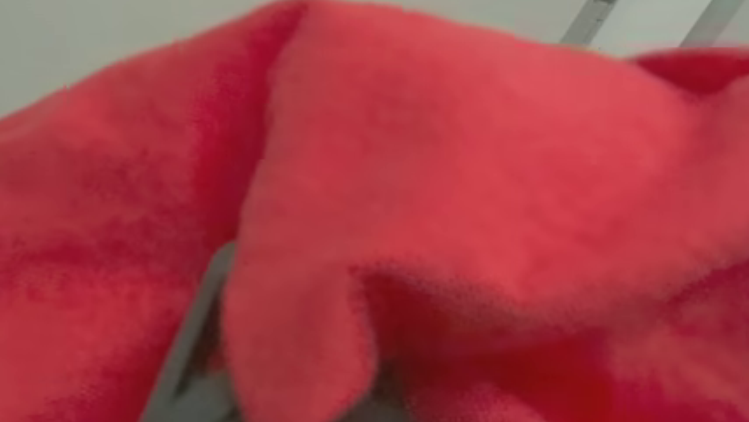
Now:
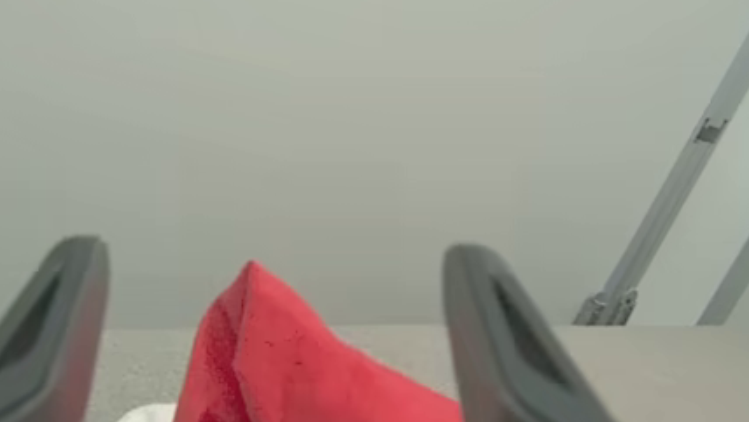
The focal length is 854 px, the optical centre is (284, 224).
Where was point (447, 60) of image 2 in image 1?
out of view
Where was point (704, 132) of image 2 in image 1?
out of view
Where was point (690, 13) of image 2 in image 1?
out of view
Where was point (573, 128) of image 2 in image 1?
out of view
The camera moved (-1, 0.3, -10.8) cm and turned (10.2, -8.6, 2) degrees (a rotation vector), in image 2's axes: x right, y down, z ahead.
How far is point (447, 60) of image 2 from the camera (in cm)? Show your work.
Same point in image 1: out of view, so can't triangulate
Estimated depth ≈ 86.8 cm
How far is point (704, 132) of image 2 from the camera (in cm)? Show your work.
Same point in image 1: out of view, so can't triangulate
Estimated depth ≈ 117.3 cm
